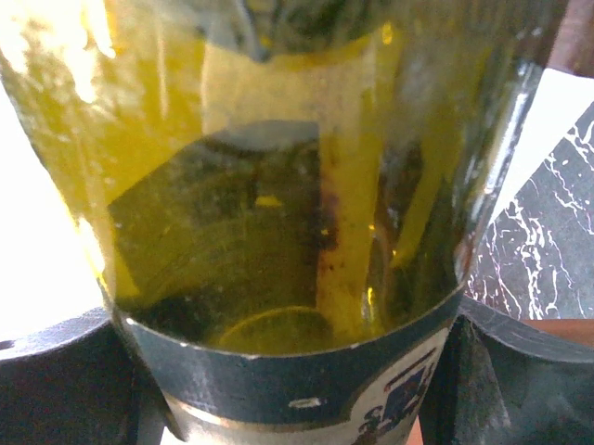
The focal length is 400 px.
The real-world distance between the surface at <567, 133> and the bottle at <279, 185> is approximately 18.1 inches.
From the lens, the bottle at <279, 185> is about 2.2 inches away.
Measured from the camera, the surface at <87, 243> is 2.7 inches away.
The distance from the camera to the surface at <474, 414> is 2.5 inches.
